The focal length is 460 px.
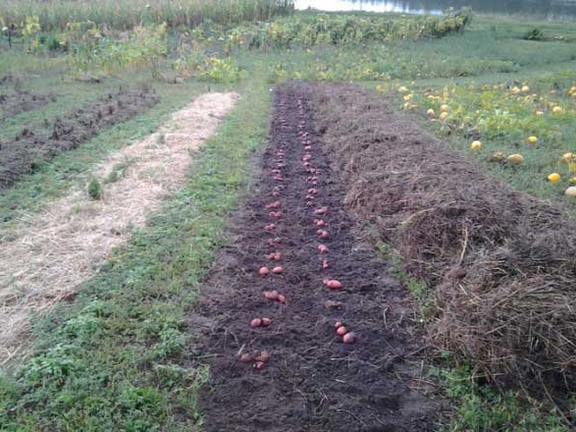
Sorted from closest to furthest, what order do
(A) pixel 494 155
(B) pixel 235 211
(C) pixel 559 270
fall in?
(C) pixel 559 270 → (B) pixel 235 211 → (A) pixel 494 155

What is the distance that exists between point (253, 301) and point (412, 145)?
421cm

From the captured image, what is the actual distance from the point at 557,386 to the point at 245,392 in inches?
88.3

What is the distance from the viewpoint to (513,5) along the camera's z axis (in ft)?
149

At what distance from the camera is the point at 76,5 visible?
71.2ft

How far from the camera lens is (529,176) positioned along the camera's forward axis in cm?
706

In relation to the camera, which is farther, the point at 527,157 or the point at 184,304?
the point at 527,157

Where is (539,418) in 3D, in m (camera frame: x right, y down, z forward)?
(1.67, 1.35, 3.04)

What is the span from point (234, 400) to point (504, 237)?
9.77 ft

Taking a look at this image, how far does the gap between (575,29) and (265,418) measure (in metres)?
34.6

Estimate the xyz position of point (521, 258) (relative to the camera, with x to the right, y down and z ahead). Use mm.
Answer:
(1979, 362, 3879)

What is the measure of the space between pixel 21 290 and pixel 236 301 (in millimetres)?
1981

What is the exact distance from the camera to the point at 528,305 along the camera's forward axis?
3428 mm

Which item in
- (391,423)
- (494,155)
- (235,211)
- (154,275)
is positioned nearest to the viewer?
(391,423)

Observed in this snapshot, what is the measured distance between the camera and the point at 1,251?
484 centimetres

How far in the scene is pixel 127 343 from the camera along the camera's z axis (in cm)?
365

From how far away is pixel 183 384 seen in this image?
3302 millimetres

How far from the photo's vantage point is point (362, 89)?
13599 mm

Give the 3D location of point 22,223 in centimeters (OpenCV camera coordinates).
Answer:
(-314, 9, 541)

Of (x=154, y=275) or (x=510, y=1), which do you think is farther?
(x=510, y=1)

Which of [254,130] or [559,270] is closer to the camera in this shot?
[559,270]

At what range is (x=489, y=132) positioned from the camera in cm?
909

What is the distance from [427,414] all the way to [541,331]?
1.06 meters
